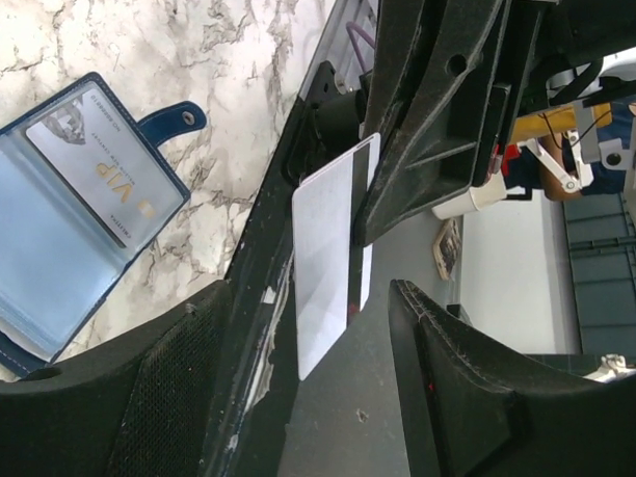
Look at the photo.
Question: gripper too close to the card holder at pixel (6, 245). which way should it move sideways, left or right?
Answer: right

Question: Is the end effector's horizontal position to the left of the pale grey VIP card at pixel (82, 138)? Answer yes or no.
Answer: no

Question: If someone slid the pale grey VIP card over to the card holder at pixel (6, 245), would it travel up or down in the frame?
Answer: down

Question: fingertips short of the pale grey VIP card after moving the gripper 30 cm forward? Answer yes or no.
Answer: no

Question: do the fingertips overshoot the card holder at pixel (6, 245) when the gripper goes 9 cm forward? Answer yes or no.
Answer: yes

